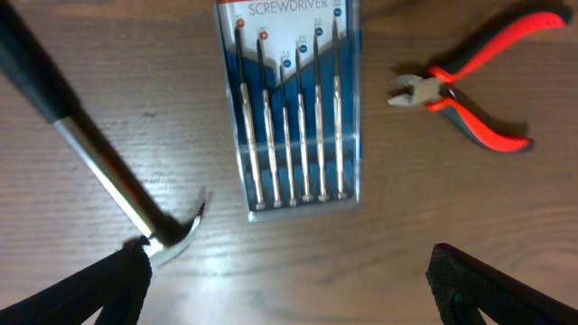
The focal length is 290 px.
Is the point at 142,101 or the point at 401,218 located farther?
the point at 401,218

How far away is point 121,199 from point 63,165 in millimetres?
38

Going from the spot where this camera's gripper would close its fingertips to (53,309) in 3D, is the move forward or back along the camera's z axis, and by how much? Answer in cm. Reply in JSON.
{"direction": "back", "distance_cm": 3.7}

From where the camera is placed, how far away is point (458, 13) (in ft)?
0.538

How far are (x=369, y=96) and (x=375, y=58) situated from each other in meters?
0.022

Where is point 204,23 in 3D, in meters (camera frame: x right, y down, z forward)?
(-0.042, -0.071, 0.151)

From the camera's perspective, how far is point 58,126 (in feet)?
0.504

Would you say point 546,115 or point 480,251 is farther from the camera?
point 480,251

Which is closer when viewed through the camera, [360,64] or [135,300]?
[135,300]

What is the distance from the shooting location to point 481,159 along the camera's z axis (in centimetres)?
20.1

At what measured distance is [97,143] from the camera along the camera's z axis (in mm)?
165

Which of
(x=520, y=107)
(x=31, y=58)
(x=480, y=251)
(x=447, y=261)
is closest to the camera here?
(x=447, y=261)

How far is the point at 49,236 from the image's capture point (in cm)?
18.3

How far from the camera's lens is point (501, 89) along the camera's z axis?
18.4 cm

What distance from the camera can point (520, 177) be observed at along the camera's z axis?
21.1cm

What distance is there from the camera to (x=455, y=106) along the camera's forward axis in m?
0.171

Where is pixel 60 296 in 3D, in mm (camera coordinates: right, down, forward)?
(-47, 28, 61)

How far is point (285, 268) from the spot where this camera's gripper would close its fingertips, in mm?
128

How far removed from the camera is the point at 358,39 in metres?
0.161

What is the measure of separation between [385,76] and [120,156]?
6.37 inches

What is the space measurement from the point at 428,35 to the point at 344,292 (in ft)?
0.622

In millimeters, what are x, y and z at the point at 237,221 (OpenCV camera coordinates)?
(-33, 40, 195)

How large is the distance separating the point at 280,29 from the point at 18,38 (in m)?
0.129

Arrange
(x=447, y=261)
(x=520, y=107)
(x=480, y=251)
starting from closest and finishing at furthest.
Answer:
(x=447, y=261) < (x=520, y=107) < (x=480, y=251)

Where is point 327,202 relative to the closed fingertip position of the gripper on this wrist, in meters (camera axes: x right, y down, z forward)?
(0.027, -0.008, 0.095)

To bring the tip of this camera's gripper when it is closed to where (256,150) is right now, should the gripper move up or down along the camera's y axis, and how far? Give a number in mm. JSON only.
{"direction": "up", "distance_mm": 41}

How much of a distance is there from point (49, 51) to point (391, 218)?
0.744 feet
